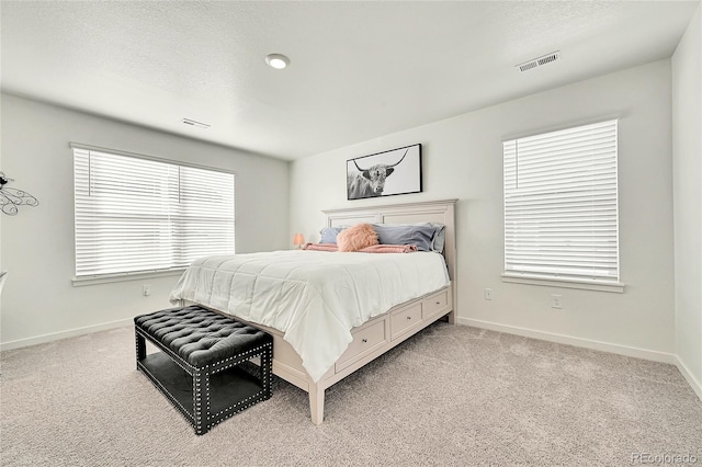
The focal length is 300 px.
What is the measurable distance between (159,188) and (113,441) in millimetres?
3116

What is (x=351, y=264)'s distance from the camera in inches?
85.6

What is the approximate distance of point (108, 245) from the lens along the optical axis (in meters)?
3.44

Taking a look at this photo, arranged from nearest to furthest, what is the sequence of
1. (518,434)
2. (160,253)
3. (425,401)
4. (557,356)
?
1. (518,434)
2. (425,401)
3. (557,356)
4. (160,253)

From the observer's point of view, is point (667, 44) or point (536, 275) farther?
point (536, 275)

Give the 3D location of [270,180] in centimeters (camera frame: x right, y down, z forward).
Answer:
(-141, -93, 522)

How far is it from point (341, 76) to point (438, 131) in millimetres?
1583

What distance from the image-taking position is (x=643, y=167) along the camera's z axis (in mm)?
2482

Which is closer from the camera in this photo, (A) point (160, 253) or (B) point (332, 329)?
(B) point (332, 329)

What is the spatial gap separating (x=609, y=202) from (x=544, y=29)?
1587 millimetres

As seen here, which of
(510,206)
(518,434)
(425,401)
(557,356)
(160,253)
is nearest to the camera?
(518,434)

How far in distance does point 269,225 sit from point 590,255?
14.4ft

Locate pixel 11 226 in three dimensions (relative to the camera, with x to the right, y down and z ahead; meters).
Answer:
(-3.25, -0.07, 2.86)

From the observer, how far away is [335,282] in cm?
188

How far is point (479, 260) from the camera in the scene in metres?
3.35

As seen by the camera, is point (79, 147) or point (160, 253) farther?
point (160, 253)

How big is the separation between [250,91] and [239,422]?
8.79ft

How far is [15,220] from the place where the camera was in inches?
113

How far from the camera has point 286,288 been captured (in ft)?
6.31

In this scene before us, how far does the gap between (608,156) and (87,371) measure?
15.5 feet

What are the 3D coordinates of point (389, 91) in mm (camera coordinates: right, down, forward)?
(374, -1365, 2869)

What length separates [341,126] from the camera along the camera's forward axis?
12.4ft

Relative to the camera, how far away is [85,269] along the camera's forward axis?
3.28 meters
